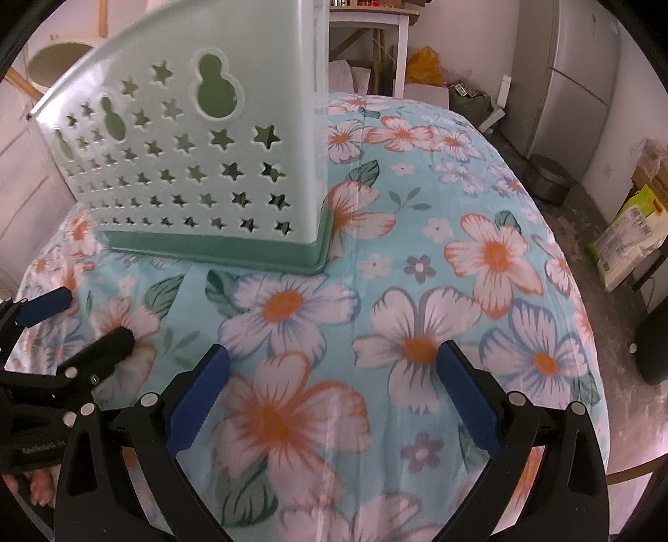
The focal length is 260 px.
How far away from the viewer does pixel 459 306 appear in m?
0.122

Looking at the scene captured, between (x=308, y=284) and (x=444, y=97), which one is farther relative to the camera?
(x=444, y=97)

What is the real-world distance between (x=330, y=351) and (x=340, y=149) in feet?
0.567

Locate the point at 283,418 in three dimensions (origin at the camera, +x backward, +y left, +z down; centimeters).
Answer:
(-9.6, 2.0, 6.1)

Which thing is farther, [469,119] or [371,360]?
[469,119]

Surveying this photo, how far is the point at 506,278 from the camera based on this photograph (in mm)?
127

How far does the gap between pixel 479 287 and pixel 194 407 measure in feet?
0.483

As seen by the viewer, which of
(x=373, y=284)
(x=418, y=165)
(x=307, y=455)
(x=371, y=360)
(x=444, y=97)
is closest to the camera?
(x=307, y=455)

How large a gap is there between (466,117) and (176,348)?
2036mm

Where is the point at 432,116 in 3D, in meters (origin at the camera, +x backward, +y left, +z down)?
(-0.251, -0.125, -0.195)

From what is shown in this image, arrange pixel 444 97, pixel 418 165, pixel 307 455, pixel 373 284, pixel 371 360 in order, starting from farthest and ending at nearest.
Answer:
pixel 444 97
pixel 418 165
pixel 373 284
pixel 371 360
pixel 307 455

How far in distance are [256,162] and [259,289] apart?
7.0 centimetres

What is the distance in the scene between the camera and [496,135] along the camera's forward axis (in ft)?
4.896

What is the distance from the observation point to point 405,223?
157 millimetres

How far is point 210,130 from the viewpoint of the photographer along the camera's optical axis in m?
0.079

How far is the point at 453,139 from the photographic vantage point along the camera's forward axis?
224 mm

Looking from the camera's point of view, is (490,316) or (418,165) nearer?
(490,316)

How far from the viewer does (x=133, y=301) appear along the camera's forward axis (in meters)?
0.126

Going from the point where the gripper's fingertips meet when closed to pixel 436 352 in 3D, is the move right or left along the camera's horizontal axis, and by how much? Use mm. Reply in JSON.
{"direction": "right", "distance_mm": 49}

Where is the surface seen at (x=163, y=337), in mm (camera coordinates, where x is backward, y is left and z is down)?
(-115, 91, 33)

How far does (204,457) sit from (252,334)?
0.066m

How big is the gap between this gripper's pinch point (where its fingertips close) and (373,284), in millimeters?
39

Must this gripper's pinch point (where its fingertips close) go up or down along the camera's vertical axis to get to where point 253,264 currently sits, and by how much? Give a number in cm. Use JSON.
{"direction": "up", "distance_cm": 4.3}

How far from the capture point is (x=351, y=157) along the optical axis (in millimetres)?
198

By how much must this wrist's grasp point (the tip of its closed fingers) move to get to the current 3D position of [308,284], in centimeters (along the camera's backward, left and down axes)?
(-1.0, 1.3, -3.2)

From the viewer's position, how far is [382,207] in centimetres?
16.7

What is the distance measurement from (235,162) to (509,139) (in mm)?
2156
